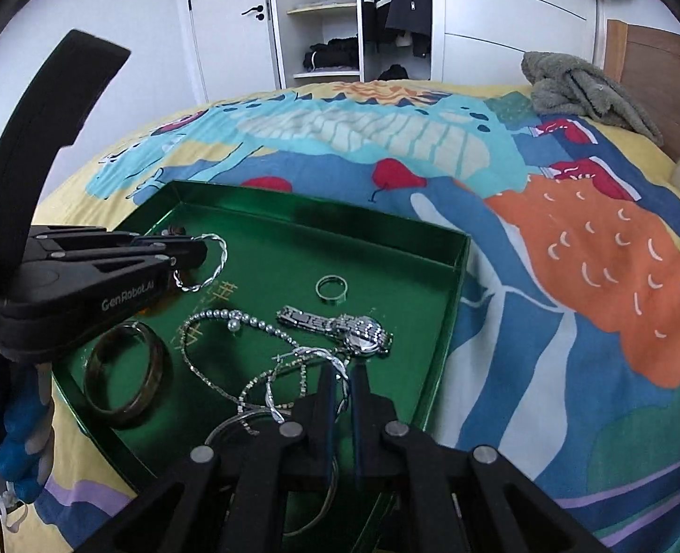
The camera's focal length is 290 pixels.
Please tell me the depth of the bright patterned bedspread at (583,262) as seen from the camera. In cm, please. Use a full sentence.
The distance between the lens and the bright patterned bedspread at (583,262) is 16.0 centimeters.
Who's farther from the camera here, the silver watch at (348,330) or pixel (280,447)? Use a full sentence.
Between the silver watch at (348,330) and pixel (280,447), the one lying at greater depth is the silver watch at (348,330).
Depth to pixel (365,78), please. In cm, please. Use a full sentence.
From the viewpoint of this photo, pixel (365,78) is 115.5 centimeters away.
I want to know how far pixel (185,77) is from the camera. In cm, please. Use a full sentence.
Pixel (185,77) sits 167.1 centimeters from the camera.
